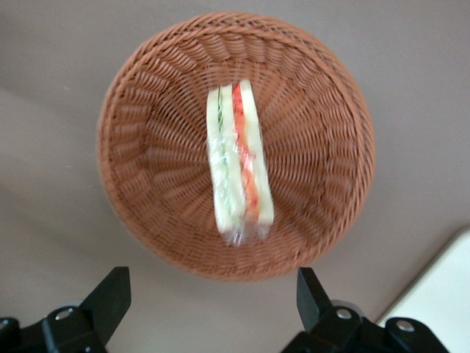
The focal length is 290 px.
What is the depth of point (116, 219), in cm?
39.5
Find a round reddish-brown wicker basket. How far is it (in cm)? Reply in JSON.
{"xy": [147, 110], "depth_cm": 32.6}
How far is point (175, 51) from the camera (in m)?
0.28
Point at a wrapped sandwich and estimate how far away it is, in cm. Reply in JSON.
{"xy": [239, 165], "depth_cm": 25.1}
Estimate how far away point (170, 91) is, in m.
0.32
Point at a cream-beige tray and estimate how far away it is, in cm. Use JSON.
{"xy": [444, 287], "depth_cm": 39.6}
